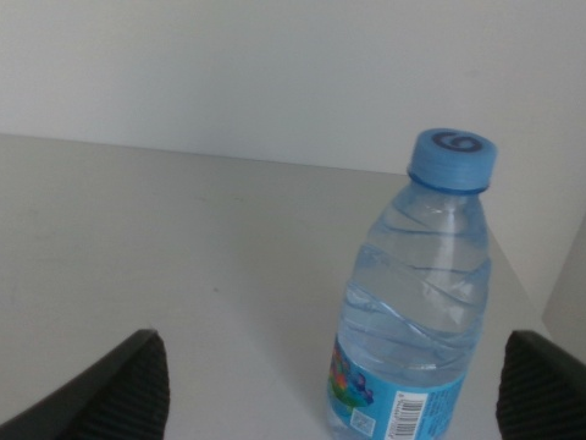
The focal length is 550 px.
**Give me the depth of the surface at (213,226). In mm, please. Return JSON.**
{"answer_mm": 459}

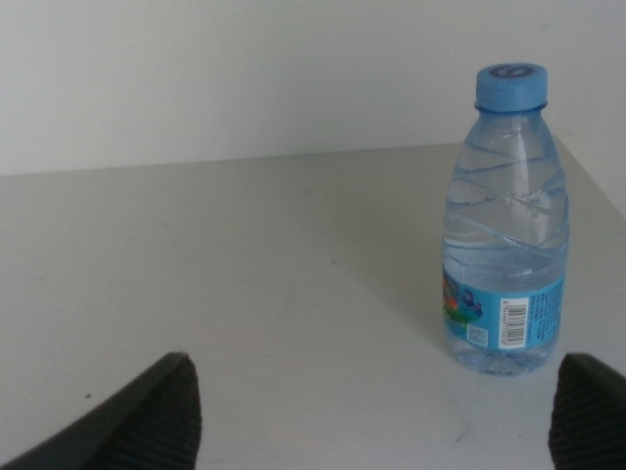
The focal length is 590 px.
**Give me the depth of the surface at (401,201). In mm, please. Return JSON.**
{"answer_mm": 532}

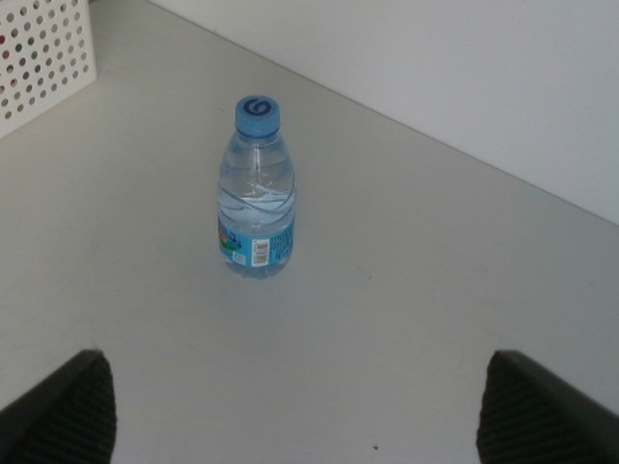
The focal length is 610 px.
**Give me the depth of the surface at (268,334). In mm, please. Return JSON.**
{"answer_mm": 497}

